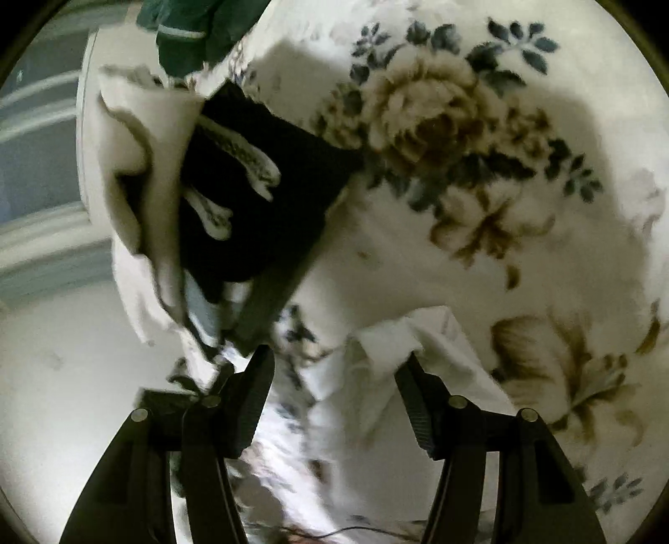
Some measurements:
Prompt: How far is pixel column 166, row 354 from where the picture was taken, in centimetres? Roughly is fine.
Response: 181 cm

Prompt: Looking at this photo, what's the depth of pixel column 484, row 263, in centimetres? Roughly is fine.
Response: 14 cm

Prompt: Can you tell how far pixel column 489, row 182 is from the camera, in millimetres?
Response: 128 mm

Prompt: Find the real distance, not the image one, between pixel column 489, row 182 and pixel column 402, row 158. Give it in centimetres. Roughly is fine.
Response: 7 cm

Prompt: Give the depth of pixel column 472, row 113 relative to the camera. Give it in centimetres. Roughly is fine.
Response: 12 cm

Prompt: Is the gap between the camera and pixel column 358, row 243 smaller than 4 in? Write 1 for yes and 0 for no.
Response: 0

